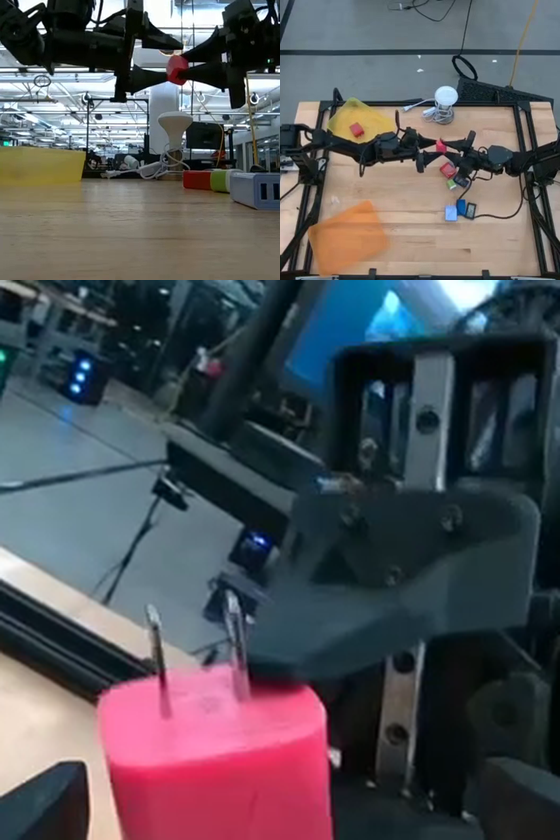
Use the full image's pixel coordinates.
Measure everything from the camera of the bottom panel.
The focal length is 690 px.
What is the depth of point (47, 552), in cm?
293.7
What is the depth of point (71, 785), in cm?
9.6
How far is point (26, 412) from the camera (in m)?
4.84
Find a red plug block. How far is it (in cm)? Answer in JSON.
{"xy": [217, 813], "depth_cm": 9.9}
